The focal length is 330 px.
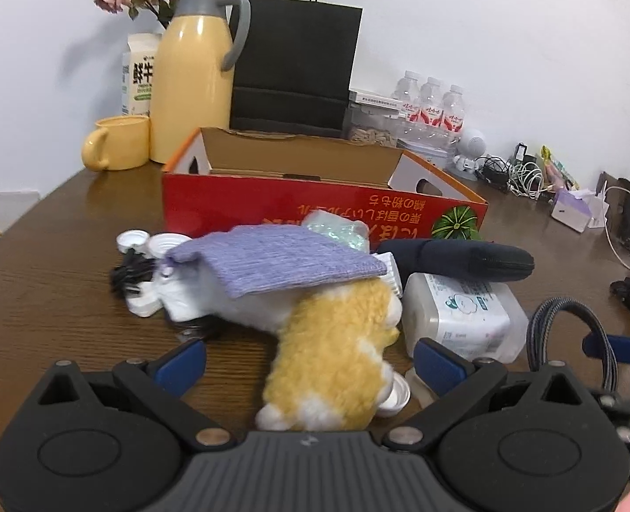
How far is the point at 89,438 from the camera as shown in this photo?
1.88 inches

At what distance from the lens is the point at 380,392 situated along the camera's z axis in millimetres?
133

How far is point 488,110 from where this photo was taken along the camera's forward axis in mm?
740

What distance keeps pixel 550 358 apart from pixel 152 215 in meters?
0.424

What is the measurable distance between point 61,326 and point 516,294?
1.365ft

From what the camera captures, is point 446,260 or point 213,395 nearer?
point 213,395

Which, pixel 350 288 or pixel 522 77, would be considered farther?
pixel 522 77

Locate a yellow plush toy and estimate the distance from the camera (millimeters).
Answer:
(334,362), 134 millimeters

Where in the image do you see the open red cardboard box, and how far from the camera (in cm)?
(232, 204), 26.6 cm

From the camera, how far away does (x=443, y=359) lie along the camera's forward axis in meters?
0.110

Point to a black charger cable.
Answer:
(132, 274)

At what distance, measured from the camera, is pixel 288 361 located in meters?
0.140

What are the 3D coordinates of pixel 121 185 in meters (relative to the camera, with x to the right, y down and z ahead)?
(-0.267, -0.098, 0.391)

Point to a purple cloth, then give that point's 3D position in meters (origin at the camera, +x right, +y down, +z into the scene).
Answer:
(281, 260), at (-0.016, 0.002, 0.156)

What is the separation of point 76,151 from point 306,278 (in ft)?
2.764

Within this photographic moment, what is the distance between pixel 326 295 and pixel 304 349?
34 mm

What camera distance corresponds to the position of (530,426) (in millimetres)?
53

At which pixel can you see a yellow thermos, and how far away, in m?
[191,71], 0.413 m

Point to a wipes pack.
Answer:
[462, 318]

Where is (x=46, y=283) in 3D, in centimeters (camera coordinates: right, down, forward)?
(-22.2, 2.2, 20.4)

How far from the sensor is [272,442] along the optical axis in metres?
0.057

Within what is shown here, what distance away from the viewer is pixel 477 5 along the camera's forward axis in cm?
58.3

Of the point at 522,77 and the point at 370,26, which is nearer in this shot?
the point at 370,26
